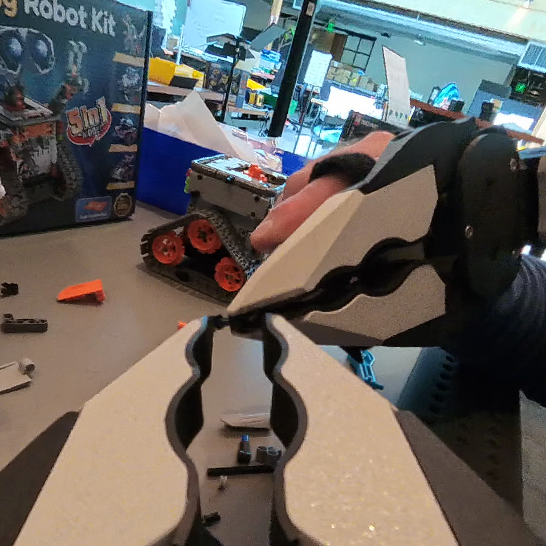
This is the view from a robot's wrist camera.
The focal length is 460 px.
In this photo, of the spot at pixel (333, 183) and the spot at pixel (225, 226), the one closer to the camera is the spot at pixel (333, 183).
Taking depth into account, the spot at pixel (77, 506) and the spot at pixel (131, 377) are 3.7 cm apart.
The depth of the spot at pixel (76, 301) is 40.1 cm.
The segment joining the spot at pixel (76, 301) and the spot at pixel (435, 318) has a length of 31.5 cm.
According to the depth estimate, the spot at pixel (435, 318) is 20.8 cm from the camera.
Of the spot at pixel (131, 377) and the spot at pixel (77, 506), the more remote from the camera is the spot at pixel (131, 377).
